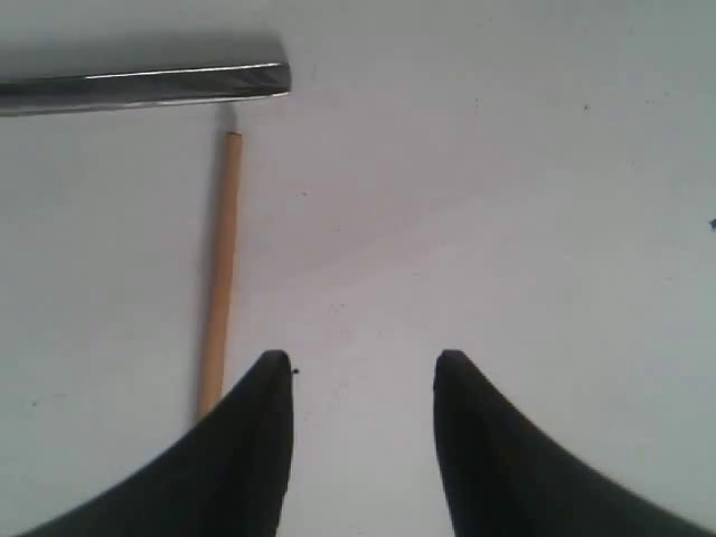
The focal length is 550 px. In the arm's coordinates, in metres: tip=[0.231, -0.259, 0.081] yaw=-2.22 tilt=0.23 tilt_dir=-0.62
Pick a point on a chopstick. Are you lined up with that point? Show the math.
Chopstick: at (220, 269)
Where the gripper would land: (362, 320)
Gap right in the picture ~ -0.045 m
Gap up in the picture ~ 0.017 m
Picture right, in the arm's axes = (cos(yaw), sin(yaw)) = (cos(-2.22), sin(-2.22)) = (-0.605, -0.797)
Picture up, in the arm's axes = (-sin(yaw), cos(yaw)) = (0.797, -0.605)
Move = gap right * picture right + gap up * picture up = -0.045 * (-0.605, -0.797) + 0.017 * (0.797, -0.605) = (0.041, 0.026) m
Target = tip + move = (0.231, -0.259) + (0.041, 0.026) = (0.272, -0.233) m
Distance to move = sqrt(0.041**2 + 0.026**2) = 0.049 m
Lined up (within 0.02 m)? 0.049 >= 0.02, so no
